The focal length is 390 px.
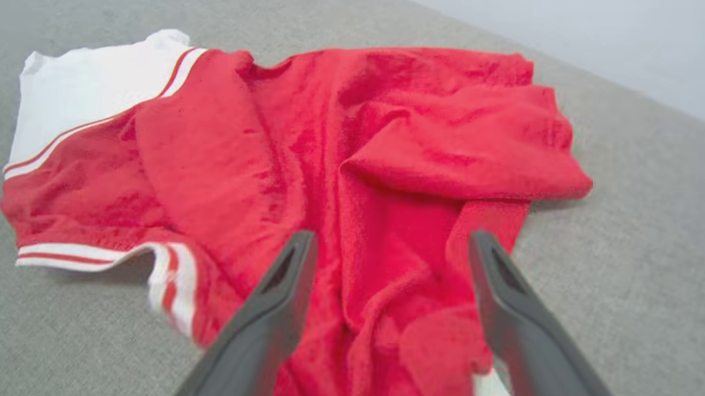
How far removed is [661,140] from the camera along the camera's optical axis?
28.0 cm

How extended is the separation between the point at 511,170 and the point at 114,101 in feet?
0.946

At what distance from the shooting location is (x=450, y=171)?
219mm

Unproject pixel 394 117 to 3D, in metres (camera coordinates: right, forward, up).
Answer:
(0.028, 0.260, 0.054)

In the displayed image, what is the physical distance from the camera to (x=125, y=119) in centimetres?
27.7

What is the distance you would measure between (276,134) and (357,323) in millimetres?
150

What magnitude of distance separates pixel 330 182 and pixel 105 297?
0.451 feet

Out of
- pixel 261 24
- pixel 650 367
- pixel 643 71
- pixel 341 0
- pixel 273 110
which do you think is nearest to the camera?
pixel 650 367

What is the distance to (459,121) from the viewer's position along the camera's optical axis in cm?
25.9

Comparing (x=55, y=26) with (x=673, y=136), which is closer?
(x=673, y=136)

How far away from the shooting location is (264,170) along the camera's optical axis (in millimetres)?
227

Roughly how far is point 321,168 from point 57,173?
0.544 feet

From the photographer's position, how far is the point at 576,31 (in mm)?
510

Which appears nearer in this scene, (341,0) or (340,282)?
(340,282)

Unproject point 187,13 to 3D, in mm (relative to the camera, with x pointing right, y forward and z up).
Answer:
(-159, 395, 179)

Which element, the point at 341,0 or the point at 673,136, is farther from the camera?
the point at 341,0

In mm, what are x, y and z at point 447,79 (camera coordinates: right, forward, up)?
(74, 301, 93)

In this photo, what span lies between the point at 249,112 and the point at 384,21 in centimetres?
20.7

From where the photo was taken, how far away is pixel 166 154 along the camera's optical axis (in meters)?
0.245

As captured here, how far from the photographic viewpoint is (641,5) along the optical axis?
0.443 metres

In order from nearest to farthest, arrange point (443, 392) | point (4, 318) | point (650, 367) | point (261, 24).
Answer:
point (443, 392) < point (650, 367) < point (4, 318) < point (261, 24)

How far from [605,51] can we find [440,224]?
0.459 meters

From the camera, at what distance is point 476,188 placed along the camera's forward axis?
8.47 inches
